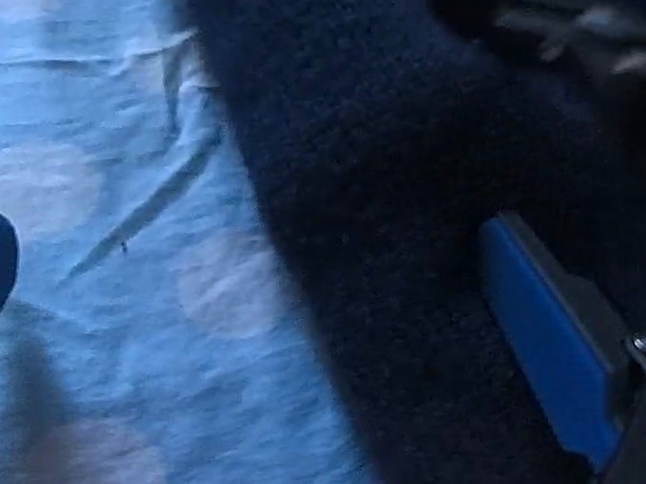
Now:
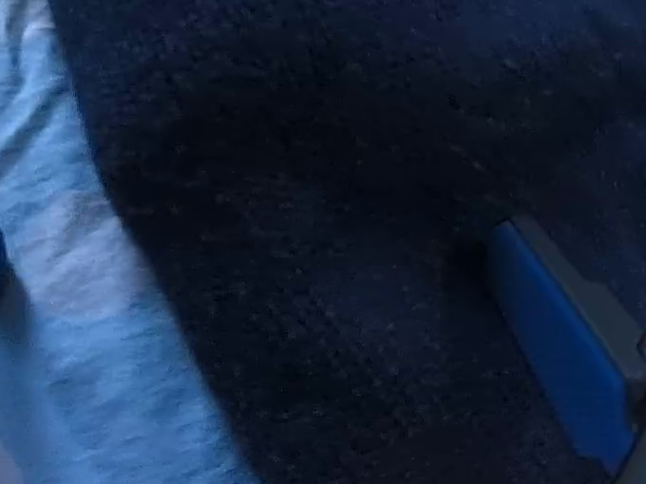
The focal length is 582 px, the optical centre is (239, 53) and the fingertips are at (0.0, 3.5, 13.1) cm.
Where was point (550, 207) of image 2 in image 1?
[625, 252]
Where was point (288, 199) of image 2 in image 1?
[436, 230]
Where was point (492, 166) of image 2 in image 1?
[586, 214]
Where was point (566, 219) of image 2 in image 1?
[636, 263]
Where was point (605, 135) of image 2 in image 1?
out of view
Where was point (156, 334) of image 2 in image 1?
[294, 353]
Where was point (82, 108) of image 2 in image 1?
[250, 156]
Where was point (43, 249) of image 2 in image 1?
[198, 274]
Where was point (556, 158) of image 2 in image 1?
[636, 212]
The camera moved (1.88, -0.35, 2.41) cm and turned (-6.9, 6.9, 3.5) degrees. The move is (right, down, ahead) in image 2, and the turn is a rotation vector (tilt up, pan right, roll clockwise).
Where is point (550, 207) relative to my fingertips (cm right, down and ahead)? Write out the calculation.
Same point in image 1: (625, 252)
Lens distortion: too large to triangulate
Estimated depth: about 11.4 cm
Right of the camera: about 7.0 cm
Down from the camera: about 3.4 cm
From the fingertips = (right, down, depth) - fingertips = (7.0, 3.4, 11.4) - (0.0, 3.5, 13.1) = (7.0, -0.1, -1.7) cm
Between the fingers? no
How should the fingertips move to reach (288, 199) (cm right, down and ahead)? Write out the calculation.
Same point in image 1: (436, 230)
Lens distortion: too large to triangulate
Estimated depth: about 10.3 cm
Right of the camera = (x - centre x) * depth / focal length = (288 - 239) * 10.3 / 582 = 0.9 cm
Down from the camera = (y - centre y) * depth / focal length = (199 - 53) * 10.3 / 582 = 2.6 cm
From the fingertips = (right, down, depth) - fingertips = (0.9, 2.6, 10.3) - (0.0, 3.5, 13.1) = (0.9, -0.9, -2.8) cm
Between the fingers? maybe
